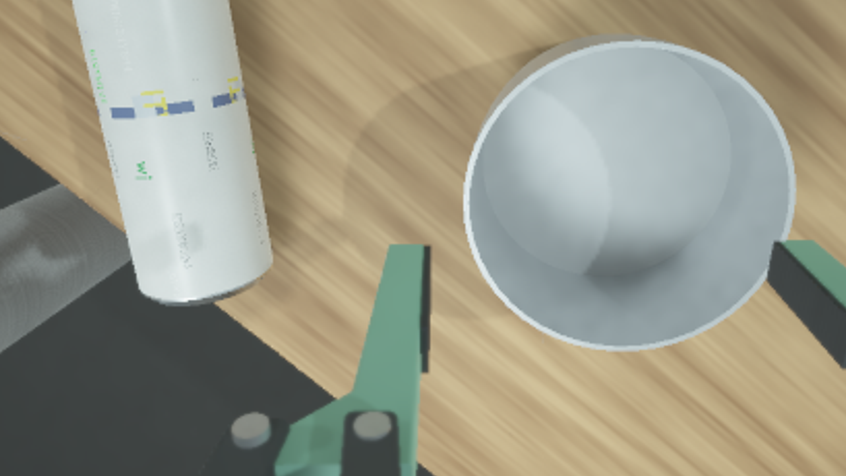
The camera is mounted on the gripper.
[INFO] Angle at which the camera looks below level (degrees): 68
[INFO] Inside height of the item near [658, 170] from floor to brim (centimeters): 5.6
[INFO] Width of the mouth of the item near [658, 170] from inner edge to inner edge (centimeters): 10.2
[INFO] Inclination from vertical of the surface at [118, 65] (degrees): 83
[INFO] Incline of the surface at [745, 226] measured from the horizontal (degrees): 89
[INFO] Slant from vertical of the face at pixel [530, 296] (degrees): 1
